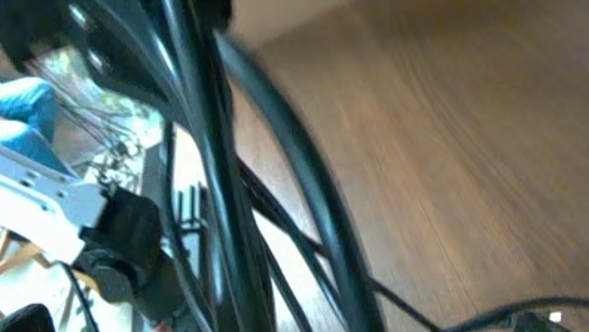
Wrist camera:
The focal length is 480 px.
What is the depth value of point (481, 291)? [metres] 0.421 metres
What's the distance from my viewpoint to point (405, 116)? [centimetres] 62.1 centimetres
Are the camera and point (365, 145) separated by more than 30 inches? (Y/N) N
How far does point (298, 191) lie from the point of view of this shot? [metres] 0.611 metres
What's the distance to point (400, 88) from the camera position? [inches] 26.2 inches
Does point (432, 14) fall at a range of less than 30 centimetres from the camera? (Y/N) N
